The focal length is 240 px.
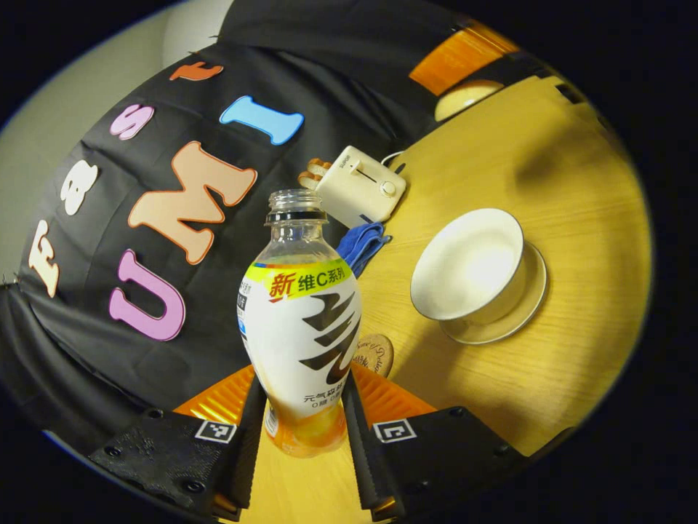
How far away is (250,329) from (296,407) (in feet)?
0.181

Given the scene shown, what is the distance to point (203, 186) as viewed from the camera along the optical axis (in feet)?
1.770

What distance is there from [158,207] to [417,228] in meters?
0.672

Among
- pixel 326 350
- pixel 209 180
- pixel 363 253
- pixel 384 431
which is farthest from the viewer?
pixel 209 180

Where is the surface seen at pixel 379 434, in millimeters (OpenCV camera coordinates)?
(16, 70, 63)

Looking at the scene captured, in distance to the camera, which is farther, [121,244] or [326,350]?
[121,244]

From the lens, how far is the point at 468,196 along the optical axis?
0.813 ft

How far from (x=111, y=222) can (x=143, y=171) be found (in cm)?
21.7

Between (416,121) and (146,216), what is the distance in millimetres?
1013

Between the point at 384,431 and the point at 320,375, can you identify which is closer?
the point at 384,431

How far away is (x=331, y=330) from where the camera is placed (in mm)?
87

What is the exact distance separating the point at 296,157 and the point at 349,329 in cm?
69.9

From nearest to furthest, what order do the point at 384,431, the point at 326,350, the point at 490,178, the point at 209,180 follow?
the point at 384,431
the point at 326,350
the point at 490,178
the point at 209,180

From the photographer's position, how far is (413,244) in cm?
30.5

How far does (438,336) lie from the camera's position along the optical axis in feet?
0.553

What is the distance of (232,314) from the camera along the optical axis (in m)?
0.568

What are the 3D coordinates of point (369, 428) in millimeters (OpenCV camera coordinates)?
(13, 77, 73)

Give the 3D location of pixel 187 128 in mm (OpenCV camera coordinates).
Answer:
(-509, -527, 516)

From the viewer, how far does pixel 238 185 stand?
577mm

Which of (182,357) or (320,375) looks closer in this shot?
(320,375)

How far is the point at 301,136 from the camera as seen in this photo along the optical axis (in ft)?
2.074

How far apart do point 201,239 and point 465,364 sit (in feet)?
2.122

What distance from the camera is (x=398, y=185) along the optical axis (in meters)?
0.412
